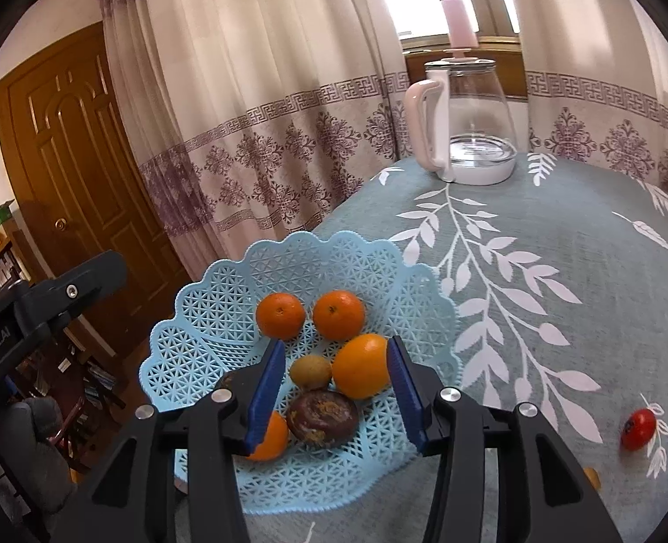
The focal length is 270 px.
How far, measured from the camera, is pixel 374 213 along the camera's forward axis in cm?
33.7

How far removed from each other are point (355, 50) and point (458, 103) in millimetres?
313

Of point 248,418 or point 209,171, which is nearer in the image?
point 248,418

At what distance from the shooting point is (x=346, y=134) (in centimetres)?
61.1

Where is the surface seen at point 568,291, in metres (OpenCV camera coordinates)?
(0.209, 0.017, 0.173)

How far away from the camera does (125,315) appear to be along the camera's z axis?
1.330 metres

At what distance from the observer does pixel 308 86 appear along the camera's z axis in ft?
1.882

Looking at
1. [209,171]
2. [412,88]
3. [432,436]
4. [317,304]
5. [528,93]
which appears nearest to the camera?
[432,436]

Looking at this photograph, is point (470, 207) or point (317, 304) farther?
point (470, 207)

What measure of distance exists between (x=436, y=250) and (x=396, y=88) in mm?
461

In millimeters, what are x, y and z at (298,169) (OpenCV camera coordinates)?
(-109, -316, 795)

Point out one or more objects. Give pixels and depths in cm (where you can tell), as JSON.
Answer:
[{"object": "small yellow-brown fruit", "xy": [310, 372], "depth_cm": 16.6}, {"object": "light-blue lattice basket", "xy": [206, 314], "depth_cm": 21.6}, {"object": "glass kettle", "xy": [470, 125]}]

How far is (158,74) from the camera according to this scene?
83.7 cm

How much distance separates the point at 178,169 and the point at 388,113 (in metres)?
1.075

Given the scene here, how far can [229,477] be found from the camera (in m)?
0.047

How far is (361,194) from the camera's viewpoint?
0.384 meters

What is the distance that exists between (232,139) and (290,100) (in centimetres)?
35.8

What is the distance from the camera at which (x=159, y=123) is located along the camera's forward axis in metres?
0.975
